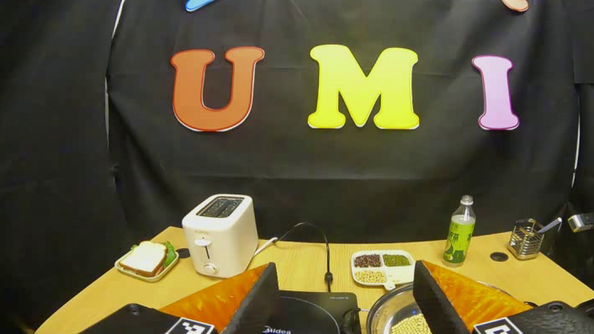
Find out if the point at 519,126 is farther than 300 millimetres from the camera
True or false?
True
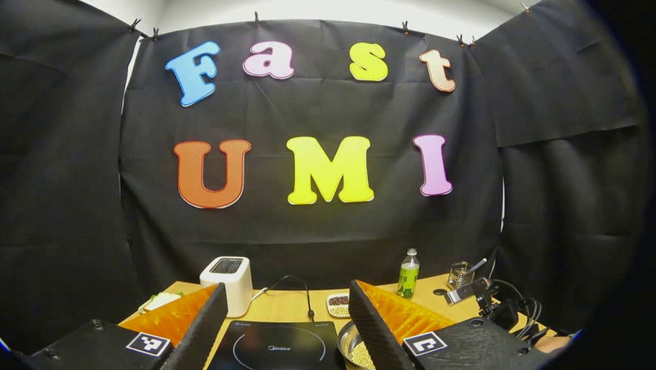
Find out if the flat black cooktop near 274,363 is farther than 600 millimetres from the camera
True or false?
False
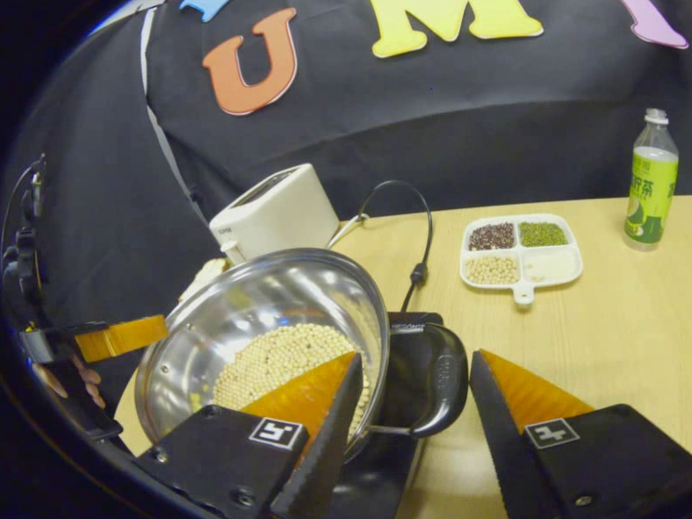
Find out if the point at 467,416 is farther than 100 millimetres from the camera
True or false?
True
